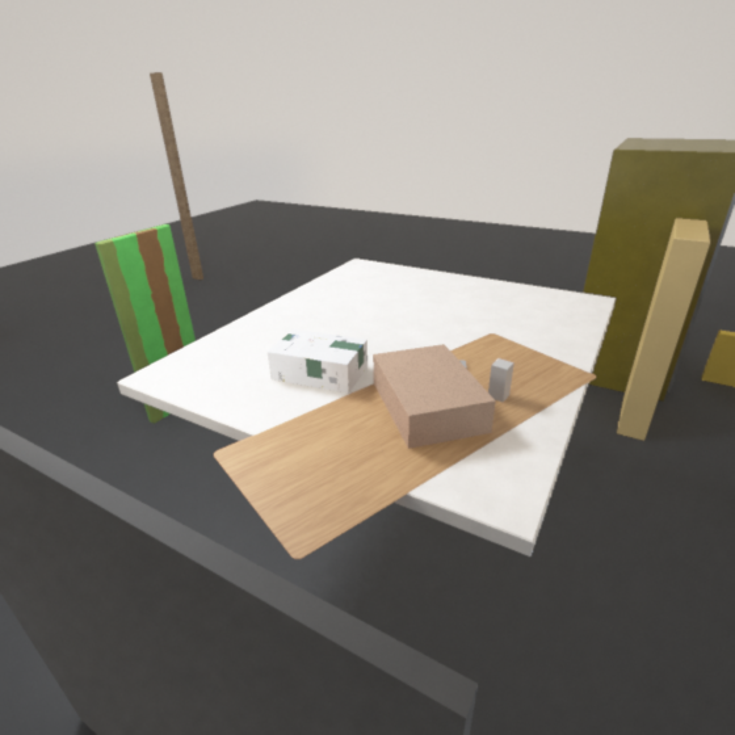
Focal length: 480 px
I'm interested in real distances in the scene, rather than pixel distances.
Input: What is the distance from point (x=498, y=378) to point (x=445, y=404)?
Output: 15 cm.
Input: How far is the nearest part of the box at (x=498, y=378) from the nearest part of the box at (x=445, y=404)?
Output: 4 cm.
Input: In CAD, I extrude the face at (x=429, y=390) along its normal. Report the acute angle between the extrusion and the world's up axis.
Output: 0 degrees.
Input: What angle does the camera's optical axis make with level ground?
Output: 30 degrees.
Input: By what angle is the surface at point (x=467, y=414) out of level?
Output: 90 degrees.
